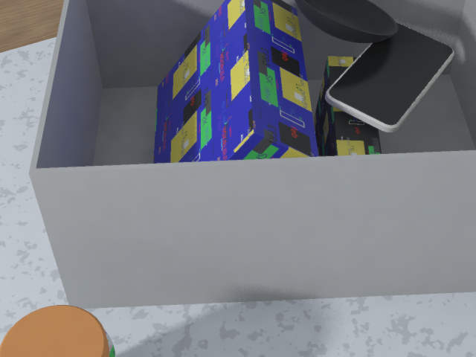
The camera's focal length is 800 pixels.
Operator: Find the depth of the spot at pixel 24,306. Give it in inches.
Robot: About 27.6 inches
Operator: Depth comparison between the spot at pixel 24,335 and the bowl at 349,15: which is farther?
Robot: The bowl at 349,15
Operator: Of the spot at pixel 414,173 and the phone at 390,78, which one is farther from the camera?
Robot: The phone at 390,78
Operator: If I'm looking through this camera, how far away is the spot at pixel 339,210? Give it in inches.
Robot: About 24.3 inches
